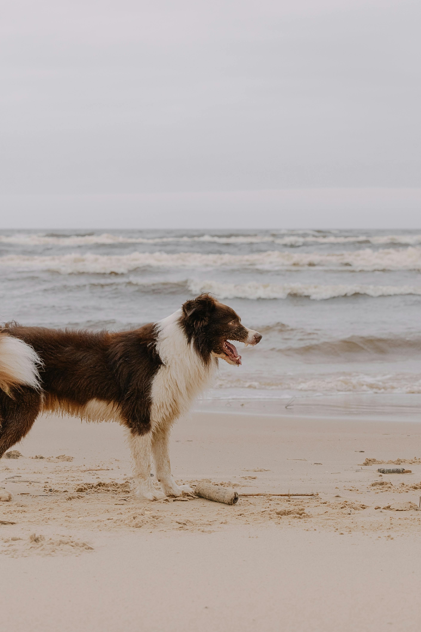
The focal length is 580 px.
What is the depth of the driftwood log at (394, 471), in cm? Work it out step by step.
Edges: (377, 471), (411, 470)
True size ≈ 29.9 cm
Size in pixels = sqrt((411 - 377)^2 + (471 - 470)^2) = 34 px
Depth = focal length * true size / size in pixels = 580 * 29.9 / 34 = 510.1 cm
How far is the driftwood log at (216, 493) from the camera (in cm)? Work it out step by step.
Edges: (195, 487), (238, 499)
True size ≈ 33.6 cm
Size in pixels = sqrt((238 - 195)^2 + (499 - 487)^2) = 45 px
Depth = focal length * true size / size in pixels = 580 * 33.6 / 45 = 433.1 cm
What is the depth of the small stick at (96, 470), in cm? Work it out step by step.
Edges: (80, 470), (109, 468)
True size ≈ 27.0 cm
Size in pixels = sqrt((109 - 80)^2 + (470 - 468)^2) = 29 px
Depth = focal length * true size / size in pixels = 580 * 27.0 / 29 = 540.0 cm
